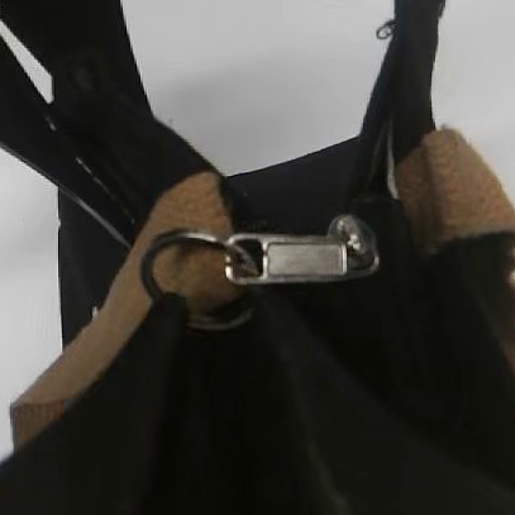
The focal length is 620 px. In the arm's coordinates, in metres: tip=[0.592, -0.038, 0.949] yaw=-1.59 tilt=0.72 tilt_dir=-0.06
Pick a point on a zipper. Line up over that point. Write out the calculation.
Zipper: at (297, 260)
Going straight down, the gripper lands at: (223, 343)
Error right in the image ~ 0.013 m
Error up in the image ~ 0.014 m
Image right, in the arm's axes = (cos(yaw), sin(yaw)) = (cos(-1.59), sin(-1.59)) = (-0.019, -1.000)
Image up, in the arm's axes = (-sin(yaw), cos(yaw)) = (1.000, -0.019)
Move = error right * image right + error up * image up = 0.013 * (-0.019, -1.000) + 0.014 * (1.000, -0.019) = (0.014, -0.013) m
New position = tip + move = (0.592, -0.038) + (0.014, -0.013) = (0.606, -0.051) m
Length of the move = sqrt(0.014**2 + (-0.013)**2) = 0.019 m
Lined up before the move (within 0.02 m)? 0.019 < 0.02, so yes
